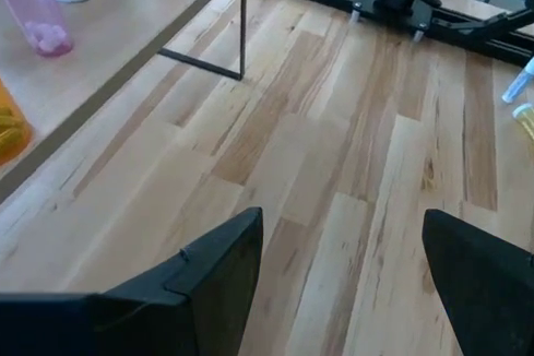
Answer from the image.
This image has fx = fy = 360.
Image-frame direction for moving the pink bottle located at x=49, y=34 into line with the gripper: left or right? right
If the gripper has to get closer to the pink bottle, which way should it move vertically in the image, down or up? up
